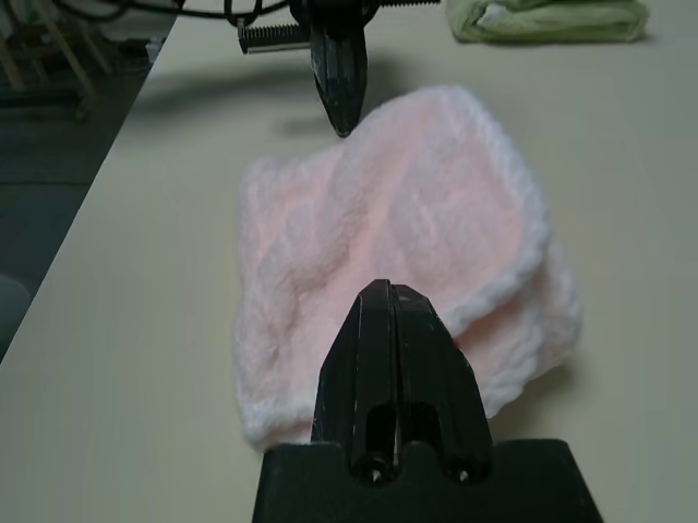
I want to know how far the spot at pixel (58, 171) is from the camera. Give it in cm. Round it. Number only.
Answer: 169
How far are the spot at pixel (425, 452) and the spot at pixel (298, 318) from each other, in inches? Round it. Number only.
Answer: 4
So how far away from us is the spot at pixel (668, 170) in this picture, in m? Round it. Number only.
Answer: 0.25
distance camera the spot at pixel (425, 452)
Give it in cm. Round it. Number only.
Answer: 6
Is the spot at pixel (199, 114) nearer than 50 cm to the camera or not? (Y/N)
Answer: Y.
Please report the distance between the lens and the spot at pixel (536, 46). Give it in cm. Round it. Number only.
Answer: 37
